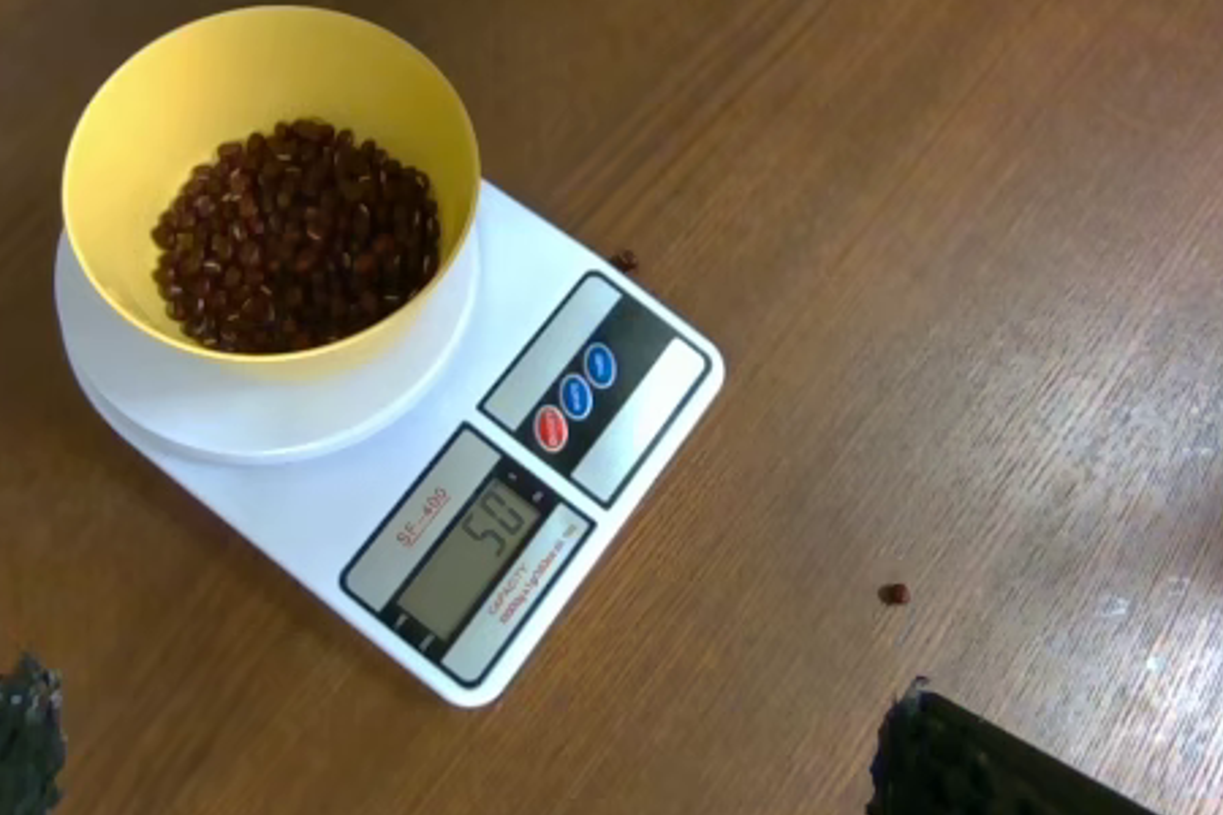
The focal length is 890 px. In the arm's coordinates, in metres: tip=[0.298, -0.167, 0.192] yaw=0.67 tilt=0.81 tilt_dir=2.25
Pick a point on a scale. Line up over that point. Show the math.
Scale: pixel (324, 506)
Spot straight below the gripper: (485, 738)
Offset right in the image ~ -0.052 m
Offset up in the image ~ 0.070 m
Image right, in the arm's axes = (cos(yaw), sin(yaw)) = (cos(0.67), sin(0.67)) = (0.784, 0.621)
Image up, in the arm's axes = (-sin(yaw), cos(yaw)) = (-0.621, 0.784)
Move = offset right * image right + offset up * image up = -0.052 * (0.784, 0.621) + 0.070 * (-0.621, 0.784) = (-0.084, 0.023) m
New position = tip + move = (0.298, -0.167) + (-0.084, 0.023) = (0.214, -0.144) m
Distance to move = sqrt((-0.084)**2 + 0.023**2) = 0.087 m
Lined up to begin with (within 0.02 m)? 0.087 >= 0.02, so no
